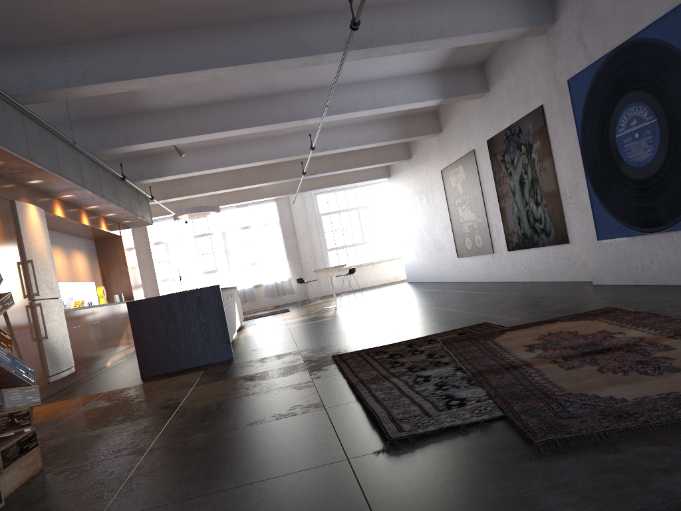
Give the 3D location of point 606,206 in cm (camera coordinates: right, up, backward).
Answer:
(299, 77, -731)

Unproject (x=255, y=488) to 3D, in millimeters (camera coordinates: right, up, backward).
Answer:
(-474, -951, -2543)

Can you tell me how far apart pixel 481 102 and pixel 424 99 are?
50.5 inches

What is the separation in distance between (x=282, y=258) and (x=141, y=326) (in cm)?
1387

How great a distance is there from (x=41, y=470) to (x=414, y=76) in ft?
28.4

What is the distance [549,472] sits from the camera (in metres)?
2.12

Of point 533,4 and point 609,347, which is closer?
point 609,347

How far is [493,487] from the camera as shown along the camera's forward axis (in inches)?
82.1

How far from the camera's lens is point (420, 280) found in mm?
17810

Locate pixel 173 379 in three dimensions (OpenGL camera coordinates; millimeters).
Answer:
(-2144, -1244, -6592)

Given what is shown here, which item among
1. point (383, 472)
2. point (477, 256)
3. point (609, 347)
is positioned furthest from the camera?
point (477, 256)

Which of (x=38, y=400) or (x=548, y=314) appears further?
(x=548, y=314)

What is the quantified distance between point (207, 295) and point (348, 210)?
14.8 meters

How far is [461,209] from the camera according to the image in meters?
13.1

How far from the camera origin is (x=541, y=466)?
7.17 feet

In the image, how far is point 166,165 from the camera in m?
12.4

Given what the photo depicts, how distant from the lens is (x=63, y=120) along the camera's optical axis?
9.23m

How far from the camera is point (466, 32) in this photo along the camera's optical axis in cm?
748

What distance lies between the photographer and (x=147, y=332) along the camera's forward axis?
730 centimetres

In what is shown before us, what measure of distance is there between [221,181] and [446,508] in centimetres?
1439

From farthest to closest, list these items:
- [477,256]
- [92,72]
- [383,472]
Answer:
[477,256] → [92,72] → [383,472]

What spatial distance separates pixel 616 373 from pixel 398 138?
10718 millimetres

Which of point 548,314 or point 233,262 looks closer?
point 548,314
